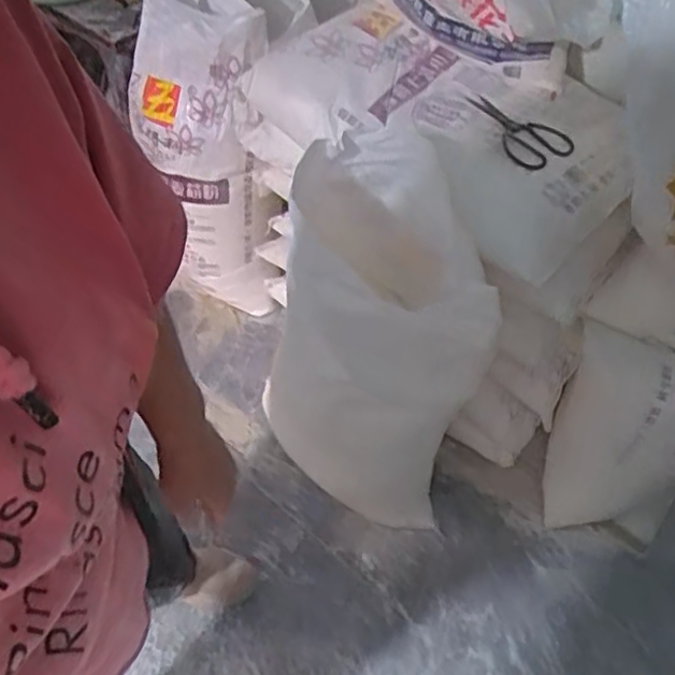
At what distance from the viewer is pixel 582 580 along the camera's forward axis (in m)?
1.414

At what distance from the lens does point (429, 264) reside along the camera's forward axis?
1108 millimetres

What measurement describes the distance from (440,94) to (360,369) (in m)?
0.508

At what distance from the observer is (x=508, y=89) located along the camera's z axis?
1203mm

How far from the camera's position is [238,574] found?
4.289ft

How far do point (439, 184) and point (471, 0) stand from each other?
10.94 inches

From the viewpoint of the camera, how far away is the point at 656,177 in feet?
3.601

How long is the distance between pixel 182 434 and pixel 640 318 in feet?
3.218

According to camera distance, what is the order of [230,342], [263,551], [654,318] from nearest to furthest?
[654,318] → [263,551] → [230,342]

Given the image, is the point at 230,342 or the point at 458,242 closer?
the point at 458,242

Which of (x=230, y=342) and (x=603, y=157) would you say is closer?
(x=603, y=157)

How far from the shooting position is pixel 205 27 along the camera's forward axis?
4.129ft

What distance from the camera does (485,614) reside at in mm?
1359

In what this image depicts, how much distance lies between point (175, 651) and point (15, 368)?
1.177m

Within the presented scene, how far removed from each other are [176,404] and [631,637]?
116.2 cm

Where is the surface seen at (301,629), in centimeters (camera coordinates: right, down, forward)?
(-6.8, 55.3, 132.0)

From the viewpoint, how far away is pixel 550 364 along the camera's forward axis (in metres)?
1.278

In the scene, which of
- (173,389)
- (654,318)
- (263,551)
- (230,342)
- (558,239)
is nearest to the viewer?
(173,389)

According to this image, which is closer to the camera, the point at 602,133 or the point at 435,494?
the point at 602,133

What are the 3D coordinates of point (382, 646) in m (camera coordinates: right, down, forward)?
(0.084, 0.581, 1.310)

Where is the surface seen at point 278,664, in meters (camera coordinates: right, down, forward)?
(-0.107, 0.601, 1.279)

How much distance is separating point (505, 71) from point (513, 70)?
0.012 metres

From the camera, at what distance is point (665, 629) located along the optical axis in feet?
4.466
